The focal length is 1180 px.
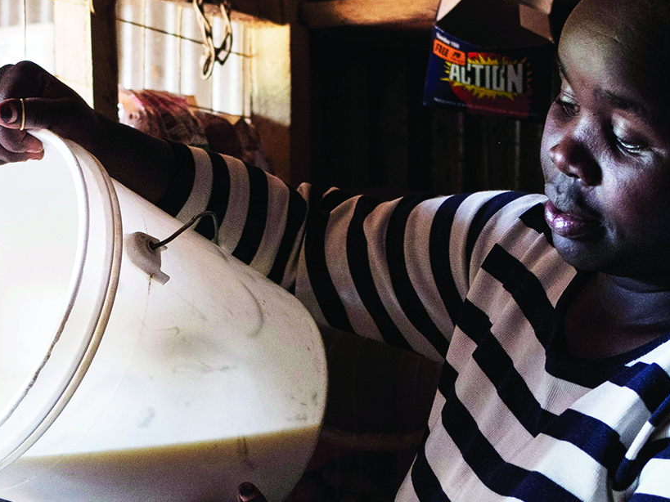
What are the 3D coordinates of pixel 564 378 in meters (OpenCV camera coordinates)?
(0.20, 0.11, 1.04)

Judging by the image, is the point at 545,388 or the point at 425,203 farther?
the point at 425,203

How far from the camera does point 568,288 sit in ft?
3.69

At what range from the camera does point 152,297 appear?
3.65ft

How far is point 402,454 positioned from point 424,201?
22.9 inches

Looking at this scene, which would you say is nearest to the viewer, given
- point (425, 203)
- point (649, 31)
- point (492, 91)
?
point (649, 31)

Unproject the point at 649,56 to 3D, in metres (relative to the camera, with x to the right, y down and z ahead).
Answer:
(0.25, -0.15, 0.92)

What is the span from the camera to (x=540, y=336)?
3.64 feet

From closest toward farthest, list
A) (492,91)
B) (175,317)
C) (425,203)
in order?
(175,317) < (425,203) < (492,91)

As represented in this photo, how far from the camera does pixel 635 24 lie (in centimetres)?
93

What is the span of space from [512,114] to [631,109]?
1.06 metres

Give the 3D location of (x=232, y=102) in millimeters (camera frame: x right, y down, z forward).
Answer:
(-214, -311, 2482)

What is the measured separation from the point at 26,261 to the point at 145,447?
0.92ft

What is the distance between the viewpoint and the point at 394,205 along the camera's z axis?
1398 mm

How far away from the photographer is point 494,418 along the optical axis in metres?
1.09

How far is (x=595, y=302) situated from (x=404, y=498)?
10.4 inches

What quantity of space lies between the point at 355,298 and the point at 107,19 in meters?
0.61

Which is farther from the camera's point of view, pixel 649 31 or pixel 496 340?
pixel 496 340

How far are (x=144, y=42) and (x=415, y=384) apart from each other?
1.23 metres

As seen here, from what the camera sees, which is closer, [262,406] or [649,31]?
[649,31]

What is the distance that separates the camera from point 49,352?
0.98m

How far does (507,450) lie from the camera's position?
1.05m

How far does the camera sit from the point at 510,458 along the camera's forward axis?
1040mm
